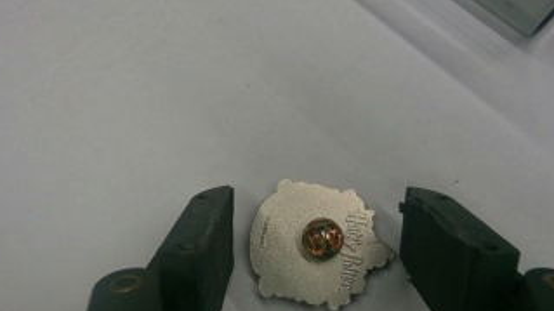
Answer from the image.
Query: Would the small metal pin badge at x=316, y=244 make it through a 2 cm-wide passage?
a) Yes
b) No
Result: b
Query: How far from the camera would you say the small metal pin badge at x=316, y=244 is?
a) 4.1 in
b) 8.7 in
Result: a
